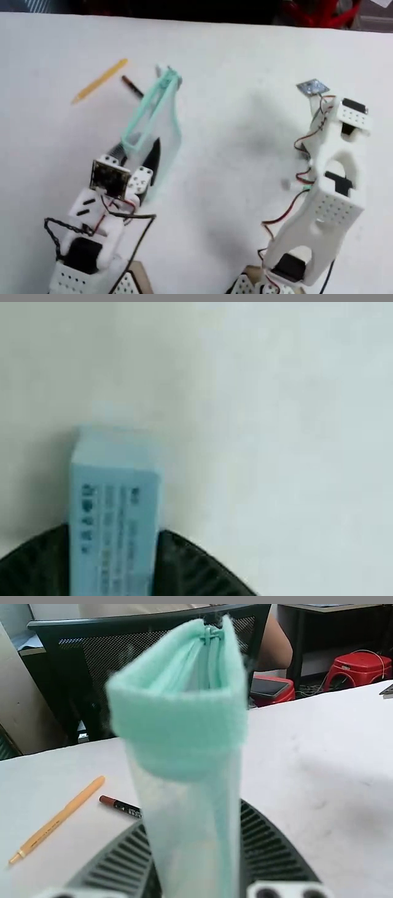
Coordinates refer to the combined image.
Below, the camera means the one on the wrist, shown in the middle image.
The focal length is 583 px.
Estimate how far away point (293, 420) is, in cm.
14.6
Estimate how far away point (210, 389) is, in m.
0.141
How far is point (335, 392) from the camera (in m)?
0.143
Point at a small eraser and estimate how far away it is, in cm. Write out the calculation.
Location: (109, 495)
Edge pixels: (70, 573), (151, 577)
Span in the image = √((151 − 70)² + (577 − 573)²) = 81 px
Actual span ≈ 1.8 cm
Distance = focal length × actual span ÷ span in the image = 583 × 1.8 ÷ 81 = 13.0 cm
